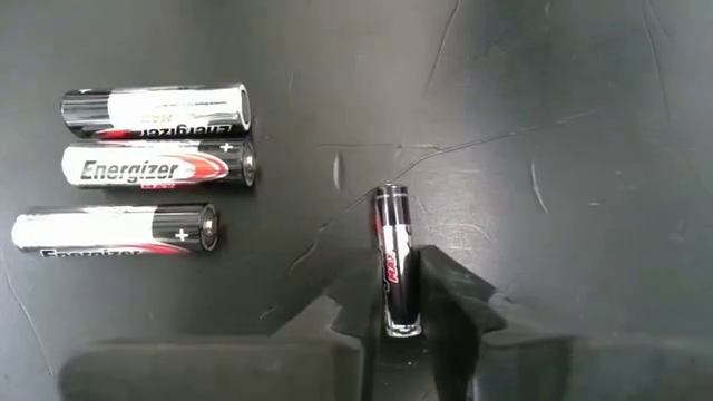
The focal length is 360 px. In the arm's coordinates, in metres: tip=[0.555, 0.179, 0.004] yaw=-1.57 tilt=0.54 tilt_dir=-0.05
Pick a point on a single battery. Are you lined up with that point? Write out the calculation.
Single battery: at (397, 273)
Where the gripper would land: (396, 263)
Offset right in the picture ≈ -0.002 m
Offset up in the picture ≈ -0.003 m
Picture right, in the arm's axes = (cos(yaw), sin(yaw)) = (cos(-1.57), sin(-1.57)) = (0.001, -1.000)
Picture up, in the arm's axes = (-sin(yaw), cos(yaw)) = (1.000, 0.001)
Move = offset right · picture right + offset up · picture up = -0.002 · (0.001, -1.000) + (-0.003) · (1.000, 0.001) = (-0.003, 0.002) m
Target = tip + move = (0.555, 0.179) + (-0.003, 0.002) = (0.552, 0.181) m
Length of the move = √((-0.003)² + 0.002²) = 0.004 m
Lined up (within 0.02 m)? 0.004 < 0.02, so yes
